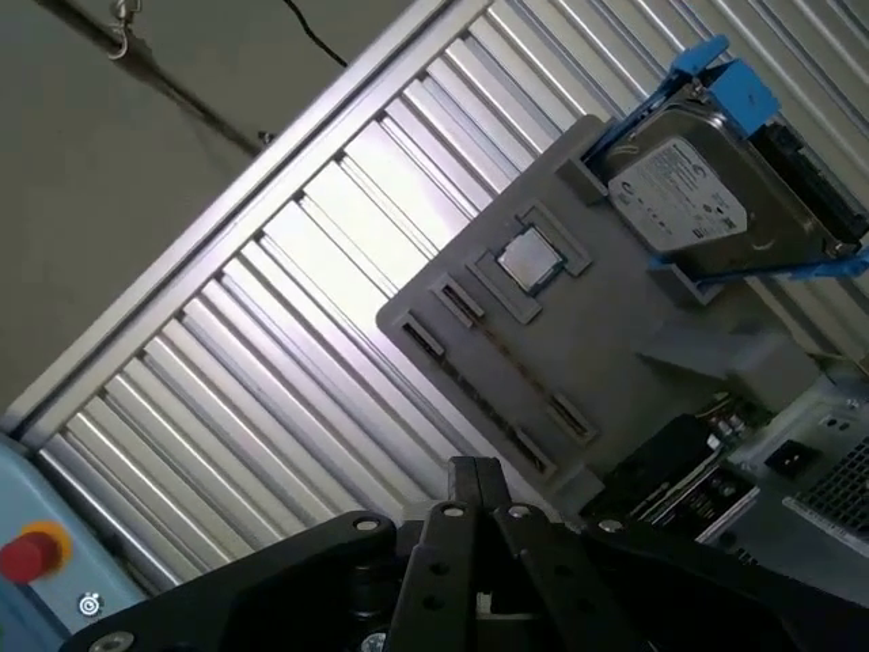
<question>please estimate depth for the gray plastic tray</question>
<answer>The depth is 36.9 cm.</answer>
